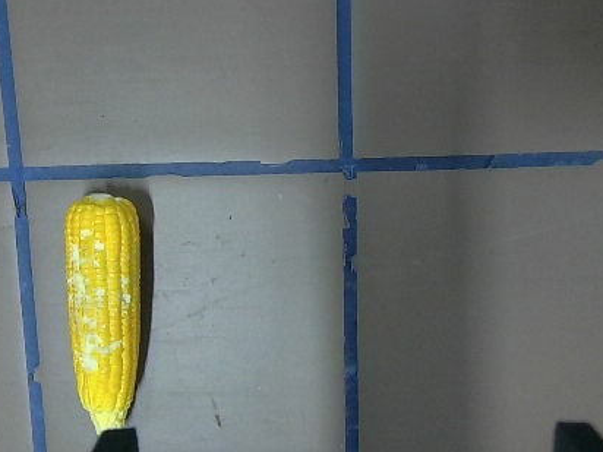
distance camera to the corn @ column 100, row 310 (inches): 16.4
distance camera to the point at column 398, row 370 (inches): 18.7
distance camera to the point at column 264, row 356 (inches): 18.6
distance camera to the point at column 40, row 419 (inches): 18.9
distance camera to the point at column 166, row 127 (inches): 17.3
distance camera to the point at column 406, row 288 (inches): 18.2
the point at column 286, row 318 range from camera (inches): 18.3
